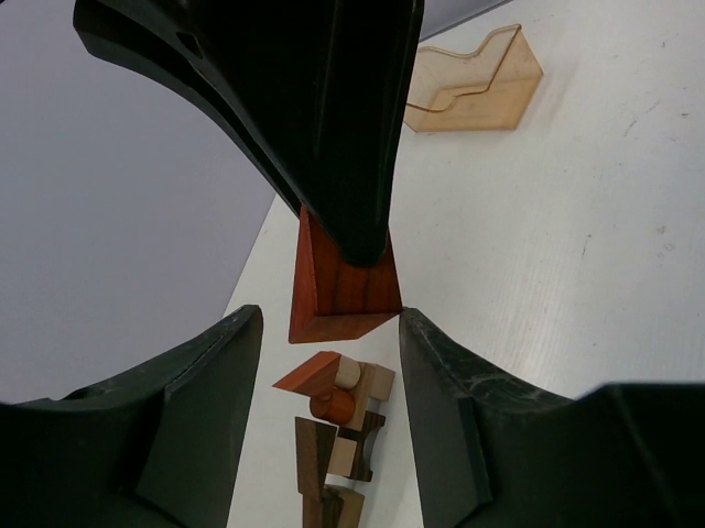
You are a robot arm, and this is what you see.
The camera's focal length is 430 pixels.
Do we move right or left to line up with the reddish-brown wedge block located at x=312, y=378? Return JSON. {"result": "left"}
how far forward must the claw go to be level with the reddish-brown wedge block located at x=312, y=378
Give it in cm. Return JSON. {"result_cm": 7.3}
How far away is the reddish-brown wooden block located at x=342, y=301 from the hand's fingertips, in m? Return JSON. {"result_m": 0.017}
